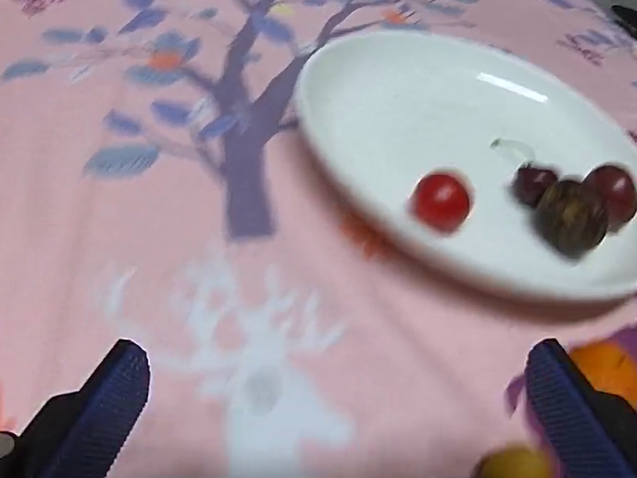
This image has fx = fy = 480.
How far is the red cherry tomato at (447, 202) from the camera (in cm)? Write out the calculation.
Real size ≈ 2.9 cm
Edges: (416, 187), (468, 213)
Size in the image = √((468 - 416)² + (213 - 187)²) = 58 px
Distance from the camera = focal length × real size / size in the image = 480 × 2.9 / 58 = 24.0 cm
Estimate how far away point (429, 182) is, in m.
0.231
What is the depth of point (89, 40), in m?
0.331
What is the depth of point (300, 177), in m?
0.259
